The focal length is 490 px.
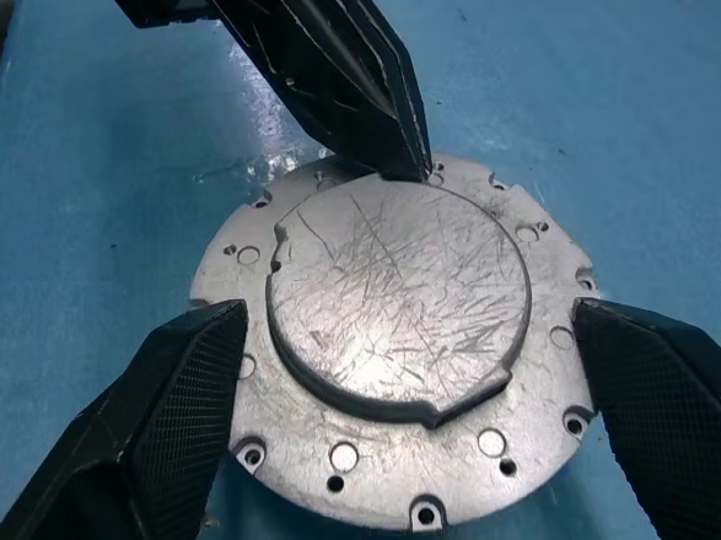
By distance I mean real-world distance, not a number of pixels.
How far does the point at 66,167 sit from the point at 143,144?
0.029m

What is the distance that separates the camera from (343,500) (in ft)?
0.274

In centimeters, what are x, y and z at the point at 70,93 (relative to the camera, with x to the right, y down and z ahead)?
(-12.5, -7.6, 20.6)

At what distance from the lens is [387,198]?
115 millimetres

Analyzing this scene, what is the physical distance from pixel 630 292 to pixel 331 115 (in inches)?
4.47

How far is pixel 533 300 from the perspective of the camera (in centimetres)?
10.4

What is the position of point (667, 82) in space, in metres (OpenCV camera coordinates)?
(0.139, -0.085, 0.218)

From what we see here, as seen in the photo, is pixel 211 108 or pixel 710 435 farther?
pixel 211 108

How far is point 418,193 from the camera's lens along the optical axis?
0.116 metres

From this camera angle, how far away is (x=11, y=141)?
0.190 metres

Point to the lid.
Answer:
[399,289]

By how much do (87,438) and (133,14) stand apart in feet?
0.346

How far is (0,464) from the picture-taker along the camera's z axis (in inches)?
4.94

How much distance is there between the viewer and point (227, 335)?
9.0 centimetres

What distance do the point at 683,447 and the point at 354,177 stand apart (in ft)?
0.289

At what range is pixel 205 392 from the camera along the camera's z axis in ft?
0.261

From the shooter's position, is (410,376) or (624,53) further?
(624,53)

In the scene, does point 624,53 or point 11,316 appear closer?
point 11,316
